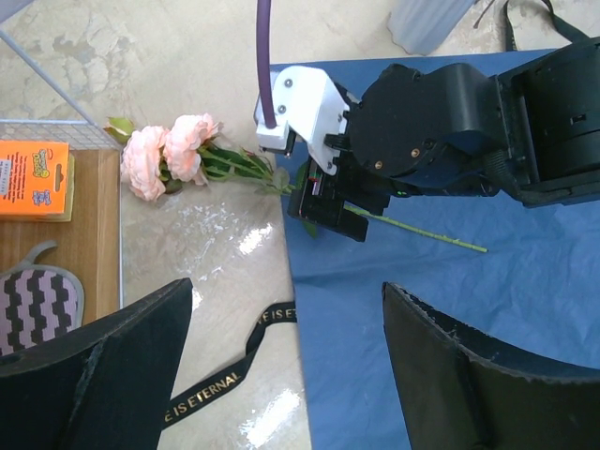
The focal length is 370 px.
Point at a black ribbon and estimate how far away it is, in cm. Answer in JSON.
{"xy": [207, 391], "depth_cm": 39.0}
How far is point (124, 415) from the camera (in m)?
0.091
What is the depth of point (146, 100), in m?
0.430
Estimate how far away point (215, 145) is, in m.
0.405
